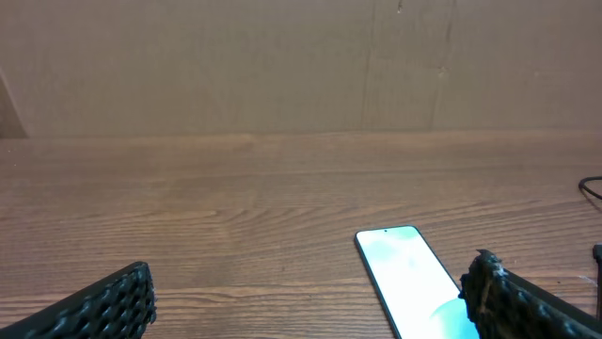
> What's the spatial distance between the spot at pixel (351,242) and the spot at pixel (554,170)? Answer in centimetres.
Best guess: 38.4 centimetres.
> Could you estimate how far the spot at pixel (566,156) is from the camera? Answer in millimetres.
526 millimetres.
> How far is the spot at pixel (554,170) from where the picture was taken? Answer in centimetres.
The depth is 48.5 centimetres.
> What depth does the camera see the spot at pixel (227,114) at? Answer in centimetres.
The depth is 57.8 centimetres.
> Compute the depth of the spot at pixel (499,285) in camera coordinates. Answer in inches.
3.0 inches or so.
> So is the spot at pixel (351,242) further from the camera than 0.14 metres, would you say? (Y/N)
Y.
